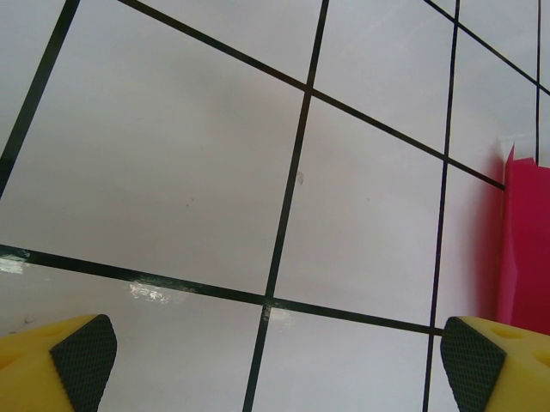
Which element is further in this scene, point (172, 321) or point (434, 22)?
point (434, 22)

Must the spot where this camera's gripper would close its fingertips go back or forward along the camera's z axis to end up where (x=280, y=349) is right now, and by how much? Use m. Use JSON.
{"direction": "forward", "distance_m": 0.046}

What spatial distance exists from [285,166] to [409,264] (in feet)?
0.283

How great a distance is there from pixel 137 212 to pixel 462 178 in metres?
0.188

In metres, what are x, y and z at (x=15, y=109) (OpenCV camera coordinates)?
(-0.083, -0.032, 0.108)

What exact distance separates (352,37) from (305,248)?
0.117 metres

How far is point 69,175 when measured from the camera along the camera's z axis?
4.44 inches

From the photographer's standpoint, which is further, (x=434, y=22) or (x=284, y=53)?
(x=434, y=22)

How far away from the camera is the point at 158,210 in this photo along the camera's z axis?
0.124m

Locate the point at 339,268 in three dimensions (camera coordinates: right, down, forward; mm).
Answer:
(31, 28, 158)

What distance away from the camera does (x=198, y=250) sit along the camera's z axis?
0.129 meters

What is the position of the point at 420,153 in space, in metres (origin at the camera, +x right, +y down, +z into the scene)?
(0.084, -0.031, 0.193)

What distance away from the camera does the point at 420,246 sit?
0.184 meters

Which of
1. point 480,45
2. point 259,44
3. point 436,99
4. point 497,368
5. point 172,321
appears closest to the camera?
point 497,368

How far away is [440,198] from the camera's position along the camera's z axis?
197 mm

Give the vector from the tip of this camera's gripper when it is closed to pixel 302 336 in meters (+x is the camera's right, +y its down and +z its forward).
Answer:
(0.011, 0.021, 0.051)

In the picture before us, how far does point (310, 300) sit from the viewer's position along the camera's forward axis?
5.86 inches

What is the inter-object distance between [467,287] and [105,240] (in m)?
0.194

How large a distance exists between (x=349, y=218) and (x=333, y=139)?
39 mm

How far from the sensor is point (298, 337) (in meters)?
0.144

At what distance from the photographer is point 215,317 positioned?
129 millimetres

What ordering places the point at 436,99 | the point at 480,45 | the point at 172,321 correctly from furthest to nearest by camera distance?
the point at 480,45 > the point at 436,99 > the point at 172,321

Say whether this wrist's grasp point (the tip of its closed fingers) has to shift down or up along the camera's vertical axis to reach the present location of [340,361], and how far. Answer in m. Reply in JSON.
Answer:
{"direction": "down", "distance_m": 0.035}

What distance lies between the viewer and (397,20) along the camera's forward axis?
19.9 centimetres

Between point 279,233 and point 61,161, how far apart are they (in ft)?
0.278

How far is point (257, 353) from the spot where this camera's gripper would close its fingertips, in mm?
48

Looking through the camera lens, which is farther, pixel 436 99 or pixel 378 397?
pixel 436 99
